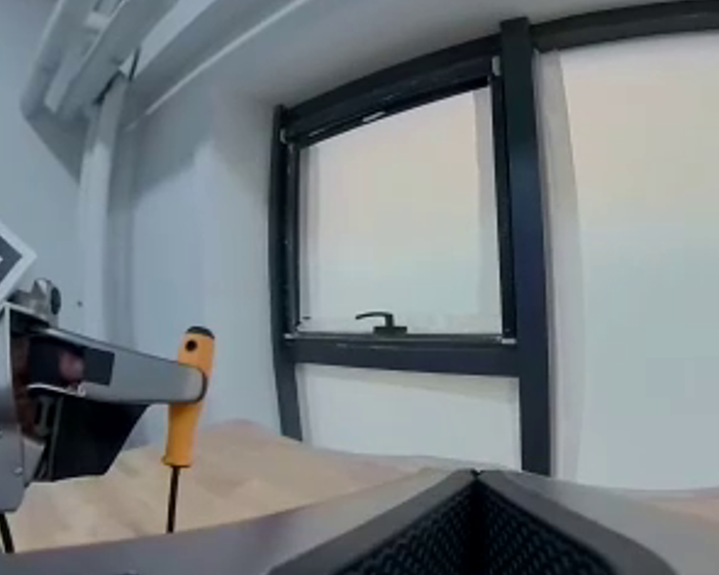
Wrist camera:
| sensor-to-spot at [340, 54] distance (centimetres) | 100.1 |
| camera-to-spot at [593, 325] distance (centimetres) | 73.2 |
| viewer distance to the spot at [235, 381] (centimetres) | 118.0 |
| the spot at [476, 464] distance from lens (centimetres) | 88.9 |
| viewer distance to the spot at [573, 568] (centimetres) | 5.7 |
